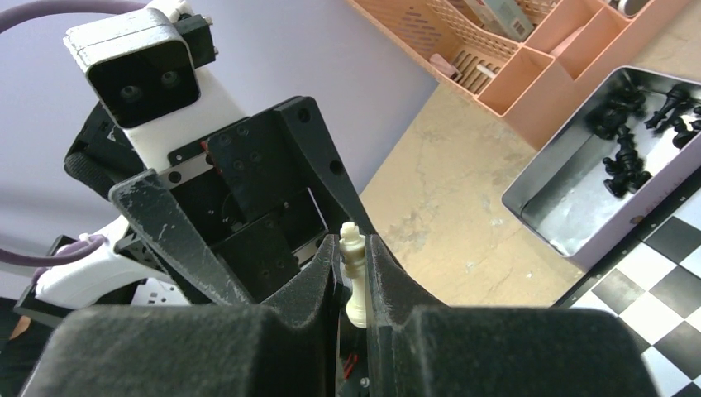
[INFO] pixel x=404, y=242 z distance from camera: 60.6 cm
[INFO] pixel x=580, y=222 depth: 38.9 cm
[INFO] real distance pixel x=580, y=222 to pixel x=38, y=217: 86.1 cm
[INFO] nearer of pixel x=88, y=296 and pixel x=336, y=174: pixel x=336, y=174
